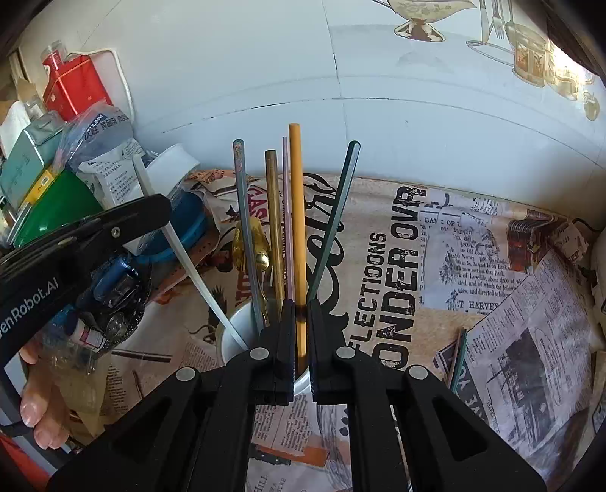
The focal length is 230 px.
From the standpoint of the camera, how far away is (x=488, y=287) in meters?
0.227

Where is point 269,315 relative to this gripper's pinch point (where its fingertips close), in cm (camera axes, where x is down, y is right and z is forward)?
(2.0, -2.4, 6.5)

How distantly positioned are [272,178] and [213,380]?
128mm

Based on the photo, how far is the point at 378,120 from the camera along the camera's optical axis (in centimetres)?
24.5

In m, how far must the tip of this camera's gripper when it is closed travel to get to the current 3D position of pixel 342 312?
0.151

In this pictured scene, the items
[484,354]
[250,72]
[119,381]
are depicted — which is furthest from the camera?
[119,381]

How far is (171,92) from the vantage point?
10.56 inches

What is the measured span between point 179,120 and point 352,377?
0.421 metres

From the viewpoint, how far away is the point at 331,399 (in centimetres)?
6.6

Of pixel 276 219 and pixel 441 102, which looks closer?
pixel 276 219

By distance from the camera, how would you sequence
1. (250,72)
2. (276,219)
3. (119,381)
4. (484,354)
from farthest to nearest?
1. (119,381)
2. (250,72)
3. (484,354)
4. (276,219)

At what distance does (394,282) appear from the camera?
0.271 meters

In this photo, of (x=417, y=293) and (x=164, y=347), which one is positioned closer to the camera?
(x=417, y=293)

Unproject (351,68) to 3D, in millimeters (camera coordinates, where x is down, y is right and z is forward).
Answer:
(-204, 62, 199)

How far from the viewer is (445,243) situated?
0.283 meters

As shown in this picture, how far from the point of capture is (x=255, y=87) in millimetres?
249

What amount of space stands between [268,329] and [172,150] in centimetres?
29.5

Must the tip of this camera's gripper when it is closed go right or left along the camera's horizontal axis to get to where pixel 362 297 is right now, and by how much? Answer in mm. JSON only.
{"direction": "right", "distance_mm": 79}

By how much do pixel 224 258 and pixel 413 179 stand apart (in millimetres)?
310

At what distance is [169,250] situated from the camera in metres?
0.320

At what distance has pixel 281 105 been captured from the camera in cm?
26.5

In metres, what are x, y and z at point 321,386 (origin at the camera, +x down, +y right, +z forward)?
(0.045, 0.008, 0.067)

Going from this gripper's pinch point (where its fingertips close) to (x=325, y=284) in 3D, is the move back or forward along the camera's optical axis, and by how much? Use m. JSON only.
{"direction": "forward", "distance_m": 0.162}

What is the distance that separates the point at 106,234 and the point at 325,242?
0.127 metres

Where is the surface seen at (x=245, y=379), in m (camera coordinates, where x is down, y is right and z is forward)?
(0.041, -0.016, 0.065)

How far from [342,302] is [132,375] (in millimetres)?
340
